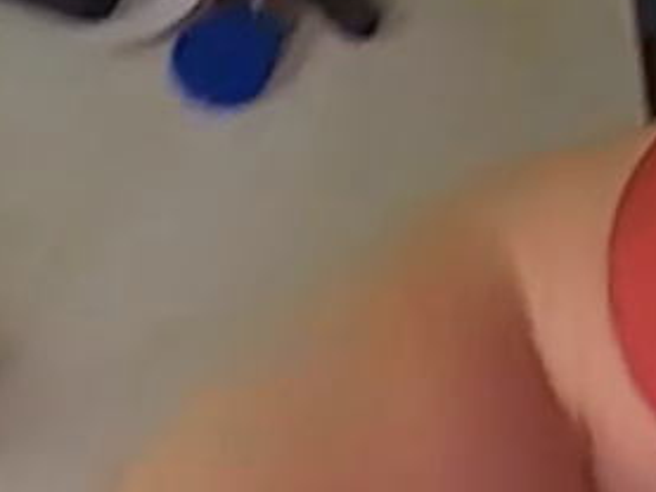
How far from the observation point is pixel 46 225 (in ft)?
1.755

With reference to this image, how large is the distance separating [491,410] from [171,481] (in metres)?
0.076

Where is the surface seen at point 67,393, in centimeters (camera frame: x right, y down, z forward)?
(-7.6, 4.3, 50.2)

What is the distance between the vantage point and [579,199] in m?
0.433

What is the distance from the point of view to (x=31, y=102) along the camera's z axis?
53.8 cm

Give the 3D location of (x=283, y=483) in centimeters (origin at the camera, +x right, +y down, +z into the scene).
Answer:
(-1.0, 5.4, 39.4)

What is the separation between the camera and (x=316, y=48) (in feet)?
1.800

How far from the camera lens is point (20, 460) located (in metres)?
0.487

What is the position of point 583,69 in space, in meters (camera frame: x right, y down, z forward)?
(0.081, -0.057, 0.567)

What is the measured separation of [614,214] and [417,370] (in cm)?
6.0

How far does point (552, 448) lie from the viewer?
1.378ft

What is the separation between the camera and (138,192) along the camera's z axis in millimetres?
538

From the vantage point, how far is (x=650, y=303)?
0.400m

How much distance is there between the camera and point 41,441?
492mm
